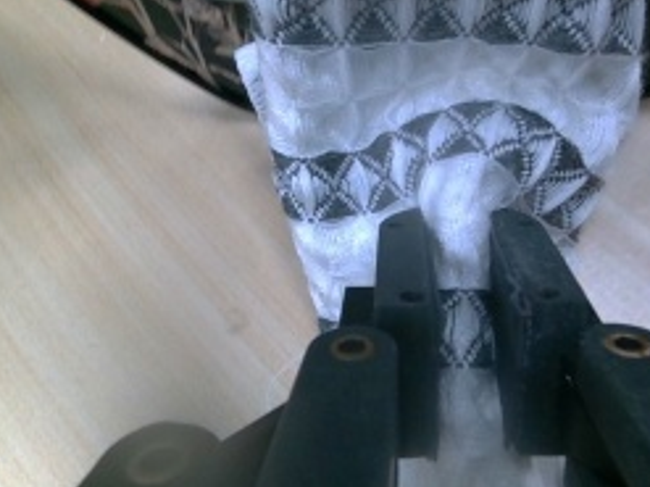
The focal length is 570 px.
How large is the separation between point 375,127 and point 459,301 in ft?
0.11

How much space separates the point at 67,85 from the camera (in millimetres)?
176

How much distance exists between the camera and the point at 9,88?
0.18 m

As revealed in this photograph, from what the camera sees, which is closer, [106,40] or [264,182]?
[264,182]

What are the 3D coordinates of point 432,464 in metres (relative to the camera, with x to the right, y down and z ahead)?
(0.017, 0.034, 0.088)

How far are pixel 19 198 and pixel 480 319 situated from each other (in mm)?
134

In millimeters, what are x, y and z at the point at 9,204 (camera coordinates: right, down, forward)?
(-84, -11, 167)

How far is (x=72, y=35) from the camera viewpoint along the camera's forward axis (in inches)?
7.13

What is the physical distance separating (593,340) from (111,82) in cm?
15.2

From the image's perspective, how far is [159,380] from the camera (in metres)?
0.14

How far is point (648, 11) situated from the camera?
9.3 cm

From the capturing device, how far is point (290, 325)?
0.14m

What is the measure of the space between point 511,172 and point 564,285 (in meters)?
0.03

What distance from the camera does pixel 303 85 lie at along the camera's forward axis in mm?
96

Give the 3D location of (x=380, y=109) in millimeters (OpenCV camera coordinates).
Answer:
(10, -24, 99)

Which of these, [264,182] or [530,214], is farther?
[264,182]

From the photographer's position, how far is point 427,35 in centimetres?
9.1

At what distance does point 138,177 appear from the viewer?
0.524 feet

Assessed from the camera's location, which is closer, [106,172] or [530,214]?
[530,214]

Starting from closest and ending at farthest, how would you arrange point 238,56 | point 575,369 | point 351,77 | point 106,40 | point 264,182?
point 575,369 → point 351,77 → point 238,56 → point 264,182 → point 106,40

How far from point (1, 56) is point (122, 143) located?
0.06 metres

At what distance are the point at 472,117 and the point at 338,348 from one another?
5.0 centimetres

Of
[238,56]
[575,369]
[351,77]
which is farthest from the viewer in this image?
[238,56]
